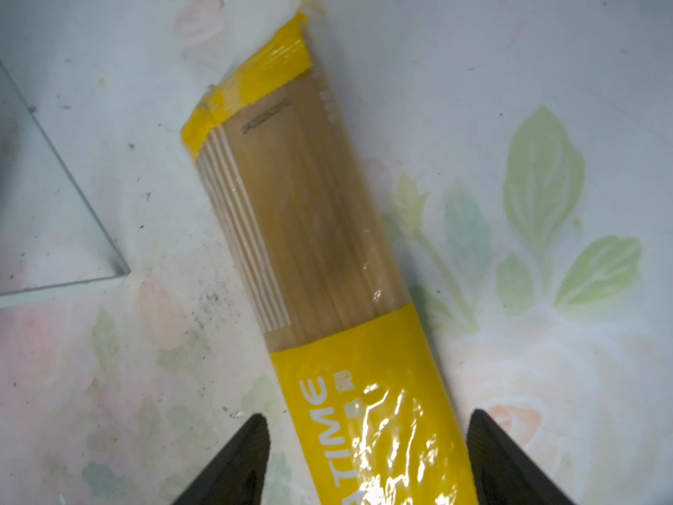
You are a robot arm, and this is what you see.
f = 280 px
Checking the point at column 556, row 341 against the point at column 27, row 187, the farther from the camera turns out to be the point at column 27, row 187.
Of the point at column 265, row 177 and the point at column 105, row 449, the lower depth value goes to the point at column 265, row 177.
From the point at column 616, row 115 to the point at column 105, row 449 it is thirty-nine centimetres.
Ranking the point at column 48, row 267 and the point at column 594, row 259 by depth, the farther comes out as the point at column 48, row 267.
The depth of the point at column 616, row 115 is eleven centimetres.
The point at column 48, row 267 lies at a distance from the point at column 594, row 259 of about thirty-seven centimetres.
